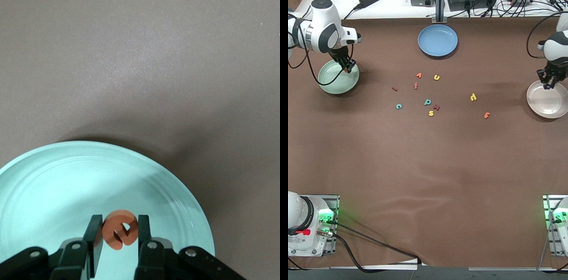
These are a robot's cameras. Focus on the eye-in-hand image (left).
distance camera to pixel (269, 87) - 6.9in.
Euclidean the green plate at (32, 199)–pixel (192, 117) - 5.8in.
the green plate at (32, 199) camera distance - 7.3in.
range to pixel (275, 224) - 7.7in.
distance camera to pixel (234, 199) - 7.5in.
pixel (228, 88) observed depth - 6.9in.
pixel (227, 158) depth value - 7.3in.
